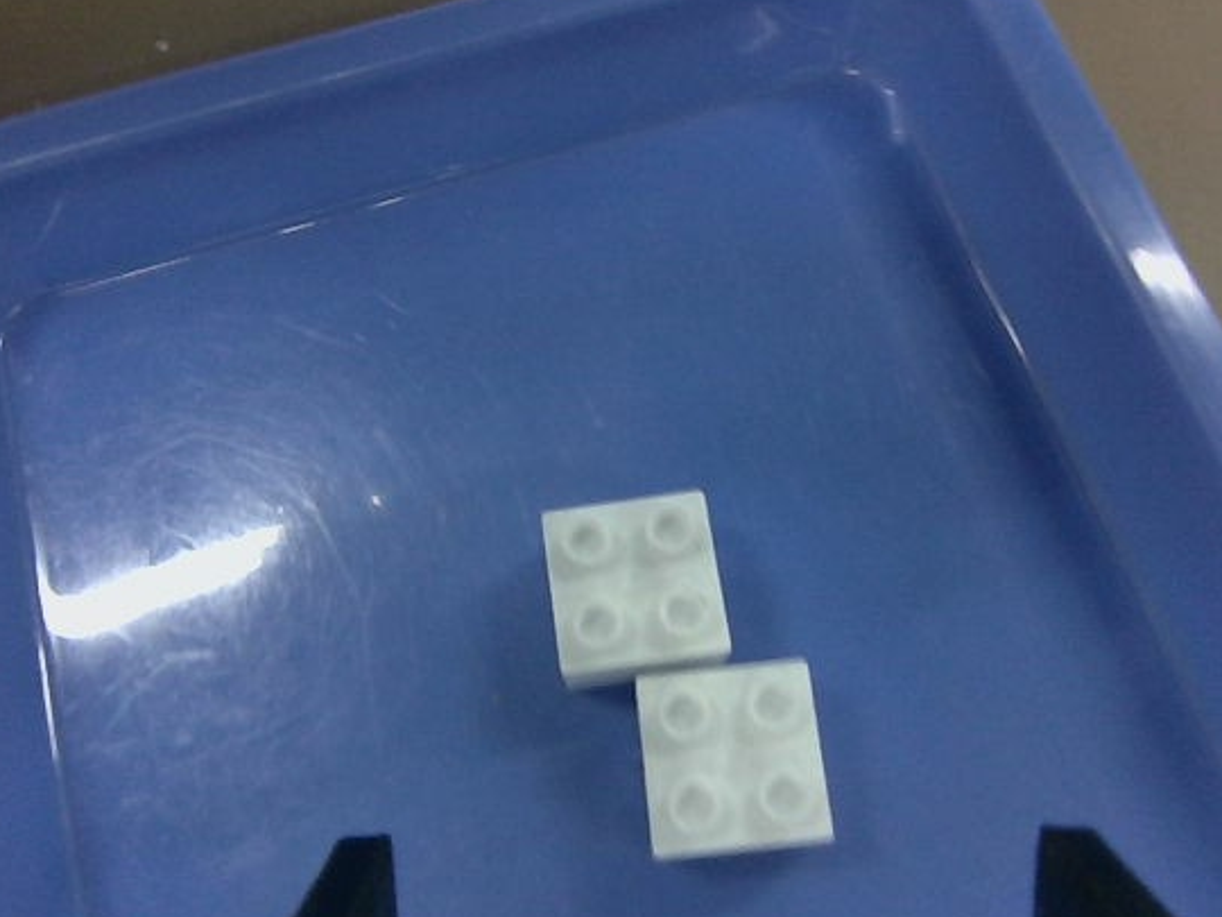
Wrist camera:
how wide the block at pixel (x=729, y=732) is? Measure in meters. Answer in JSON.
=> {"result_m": 0.03}
